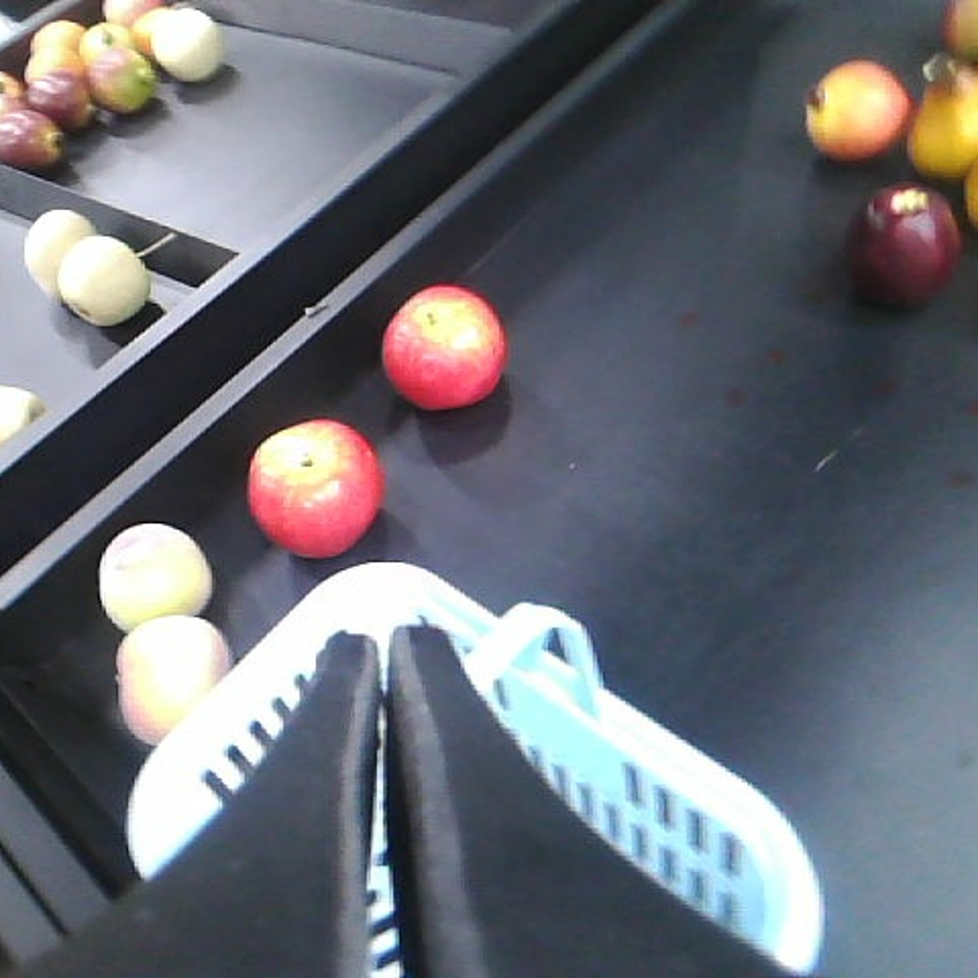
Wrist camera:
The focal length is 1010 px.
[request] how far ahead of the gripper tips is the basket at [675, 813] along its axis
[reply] 241 mm
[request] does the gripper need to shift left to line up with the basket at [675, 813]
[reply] no
